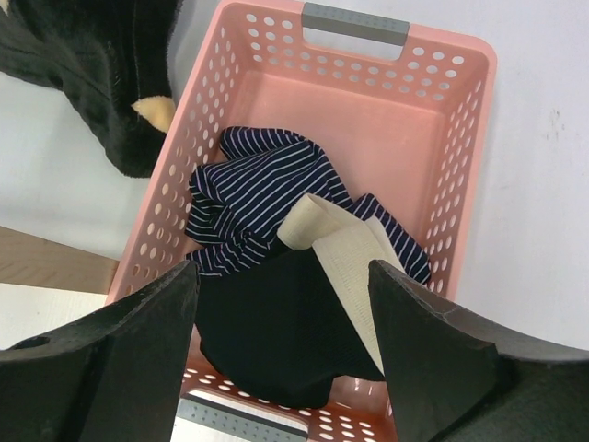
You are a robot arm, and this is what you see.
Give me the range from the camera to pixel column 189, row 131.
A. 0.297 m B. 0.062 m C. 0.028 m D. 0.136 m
A. 0.297 m
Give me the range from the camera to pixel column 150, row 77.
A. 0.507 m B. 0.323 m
B. 0.323 m
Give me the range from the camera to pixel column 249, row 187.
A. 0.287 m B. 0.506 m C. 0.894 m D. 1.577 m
A. 0.287 m
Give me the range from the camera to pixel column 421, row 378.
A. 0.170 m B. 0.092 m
B. 0.092 m
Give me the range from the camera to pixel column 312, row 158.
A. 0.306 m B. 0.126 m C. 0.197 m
A. 0.306 m
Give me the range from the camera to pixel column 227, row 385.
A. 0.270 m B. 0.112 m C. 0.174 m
A. 0.270 m
